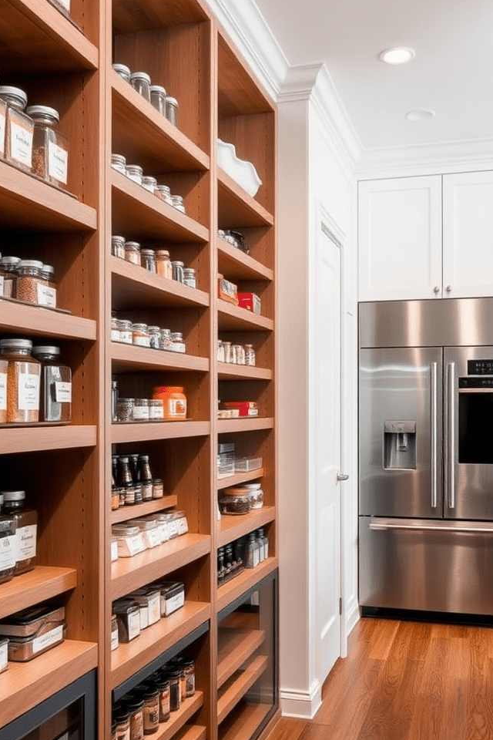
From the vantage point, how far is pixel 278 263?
319cm

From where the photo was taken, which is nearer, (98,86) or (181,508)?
(98,86)

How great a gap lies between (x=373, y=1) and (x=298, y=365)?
1.37 m

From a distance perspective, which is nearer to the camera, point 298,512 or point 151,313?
point 151,313

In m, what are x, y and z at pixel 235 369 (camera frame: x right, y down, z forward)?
(-0.04, 0.00, 2.73)

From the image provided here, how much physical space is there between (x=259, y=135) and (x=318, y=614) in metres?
2.06

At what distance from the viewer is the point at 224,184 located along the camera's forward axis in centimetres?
259

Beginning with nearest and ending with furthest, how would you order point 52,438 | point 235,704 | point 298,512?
point 52,438 < point 235,704 < point 298,512

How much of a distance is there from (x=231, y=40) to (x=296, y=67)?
55 centimetres

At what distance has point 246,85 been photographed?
9.67 ft

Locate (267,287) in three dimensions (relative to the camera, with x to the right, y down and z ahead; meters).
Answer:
(0.09, -0.34, 3.17)

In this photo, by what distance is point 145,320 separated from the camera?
249 centimetres

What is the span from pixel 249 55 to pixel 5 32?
4.82ft

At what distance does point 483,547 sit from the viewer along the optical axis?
426 cm

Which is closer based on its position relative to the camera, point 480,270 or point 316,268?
point 316,268

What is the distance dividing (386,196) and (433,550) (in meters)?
2.06

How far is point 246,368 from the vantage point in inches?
112

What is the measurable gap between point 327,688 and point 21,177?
2750 mm

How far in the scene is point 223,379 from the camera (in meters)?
3.15

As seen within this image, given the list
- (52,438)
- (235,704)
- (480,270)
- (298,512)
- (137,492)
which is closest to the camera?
(52,438)

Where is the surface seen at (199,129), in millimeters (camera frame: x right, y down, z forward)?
(-148, -754, 2432)

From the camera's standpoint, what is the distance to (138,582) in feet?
6.17

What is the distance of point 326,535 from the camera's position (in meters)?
3.53
